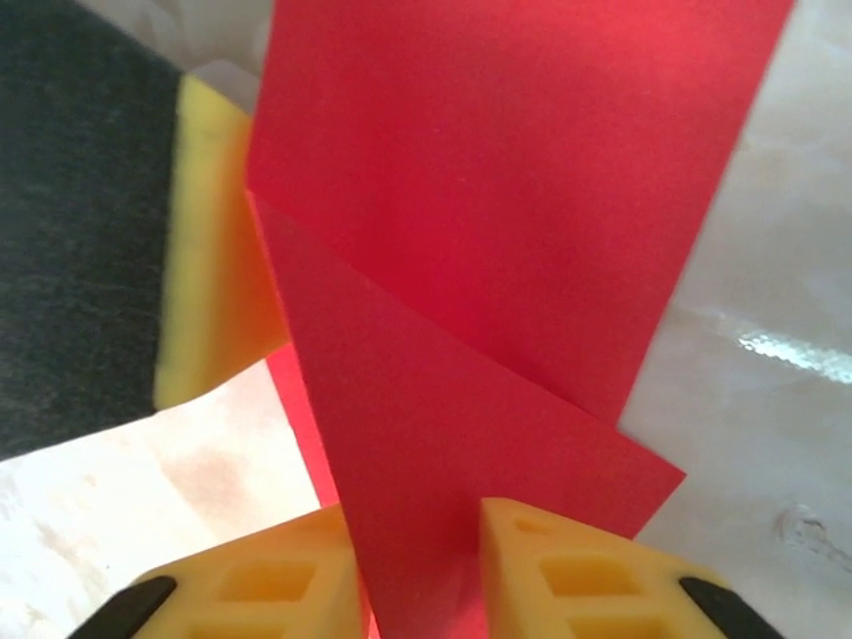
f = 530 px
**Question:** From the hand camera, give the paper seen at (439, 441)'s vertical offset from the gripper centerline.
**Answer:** up by 23 mm

